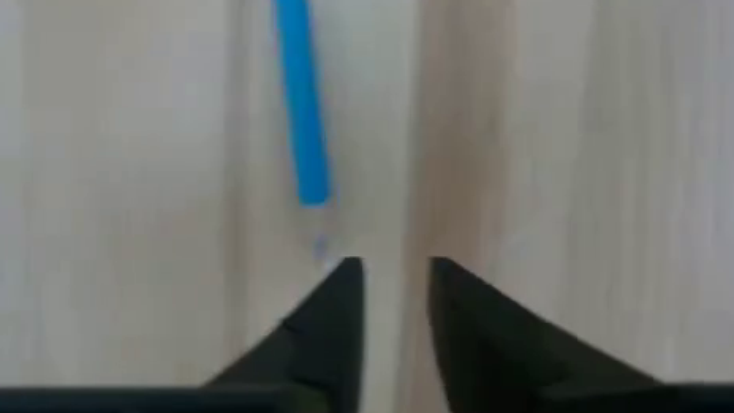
i need the depth for point x=529, y=269
Measure in cm. 14.6 centimetres
If I'm looking through this camera, how far away is point x=508, y=383? Measure in cm. 6.6 centimetres
Checking: how far is point x=412, y=95 from my camera right now? Measure in cm. 13.1 centimetres
depth from camera for point x=230, y=189
Measure in cm. 13.0 centimetres
Judge whether point x=647, y=3 lies more than 10 centimetres away from the camera. Yes or no? yes
How far from the camera would you say point x=57, y=43 is? Measure in cm. 11.7 centimetres
what is distance of point x=476, y=64 to the camera
Measure in cm. 13.2 centimetres
